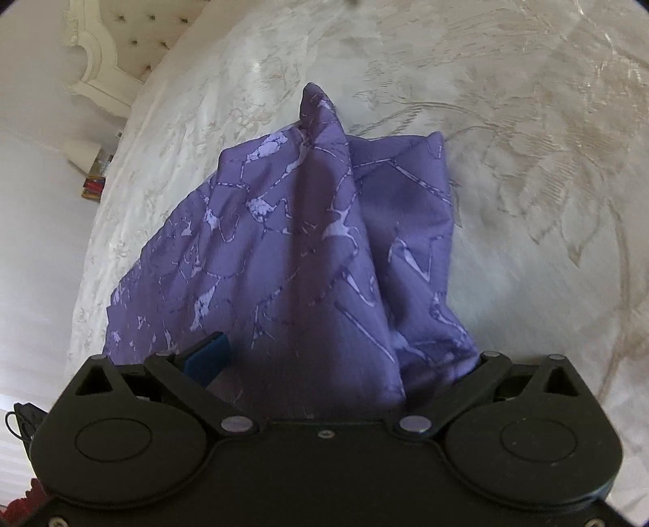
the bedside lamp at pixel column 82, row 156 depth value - 50.9 inches.
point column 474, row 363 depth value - 3.2 inches.
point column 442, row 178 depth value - 4.2 inches.
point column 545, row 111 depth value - 3.4 inches.
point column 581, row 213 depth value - 3.0 inches.
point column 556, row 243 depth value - 3.3 inches.
